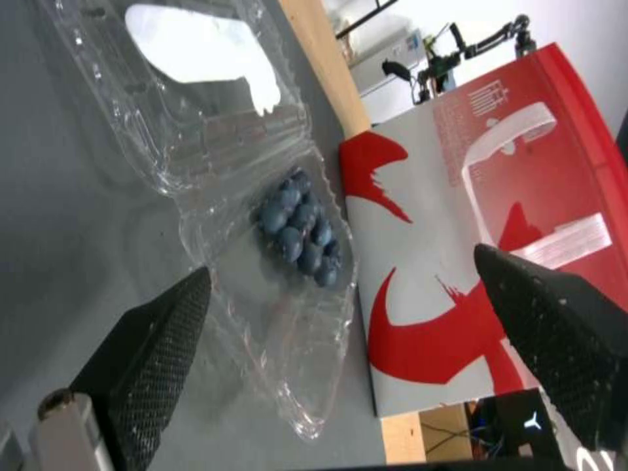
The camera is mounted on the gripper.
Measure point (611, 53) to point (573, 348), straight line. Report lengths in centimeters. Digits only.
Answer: 420
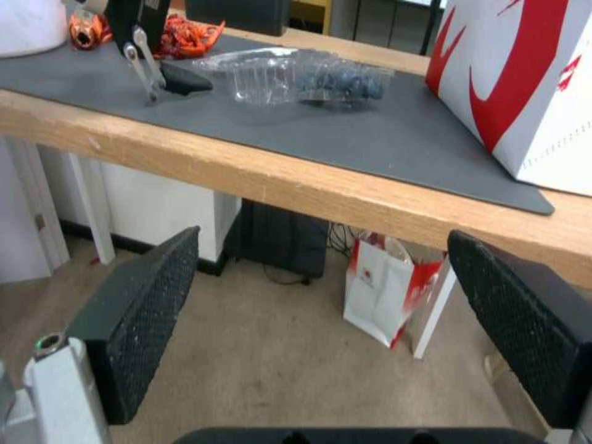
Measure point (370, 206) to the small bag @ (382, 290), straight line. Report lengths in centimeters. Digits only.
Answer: 91
